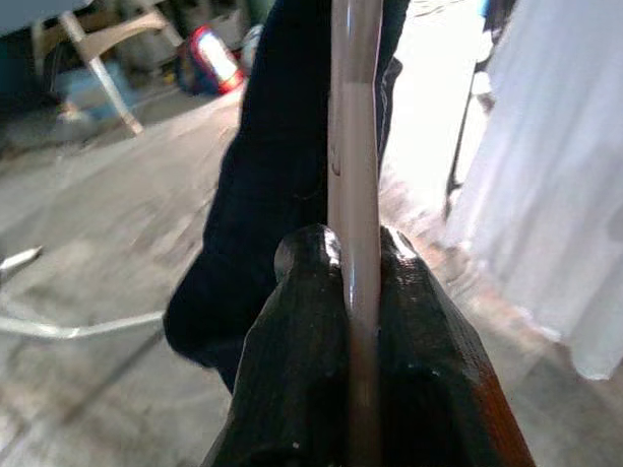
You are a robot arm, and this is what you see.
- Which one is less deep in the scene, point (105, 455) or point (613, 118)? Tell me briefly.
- Closer: point (613, 118)
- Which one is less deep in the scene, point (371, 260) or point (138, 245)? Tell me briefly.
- Closer: point (371, 260)
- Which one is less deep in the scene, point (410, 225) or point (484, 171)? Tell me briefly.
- Closer: point (484, 171)
